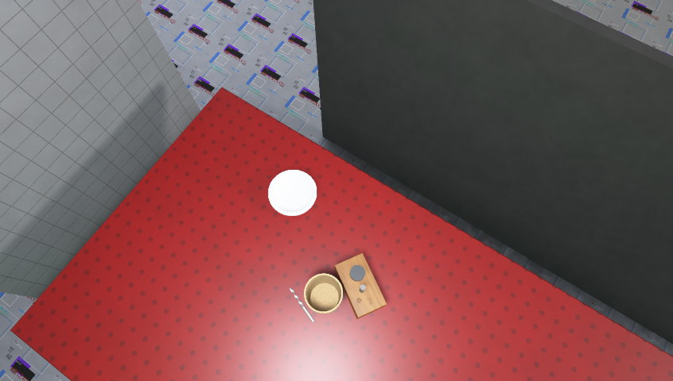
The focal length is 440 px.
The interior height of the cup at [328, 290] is 2 in.
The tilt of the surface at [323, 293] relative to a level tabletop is 0 degrees.
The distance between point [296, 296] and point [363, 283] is 4 in.
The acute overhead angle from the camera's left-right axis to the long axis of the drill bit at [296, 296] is 54 degrees.
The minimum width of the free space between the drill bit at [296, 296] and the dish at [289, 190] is 4 in.
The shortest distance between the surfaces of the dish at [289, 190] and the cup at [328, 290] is 4 in.
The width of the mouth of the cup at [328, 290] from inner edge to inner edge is 2 in.
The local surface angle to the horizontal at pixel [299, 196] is 0 degrees.
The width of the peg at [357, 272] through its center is 1 in.
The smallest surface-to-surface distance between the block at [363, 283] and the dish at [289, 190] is 4 in.
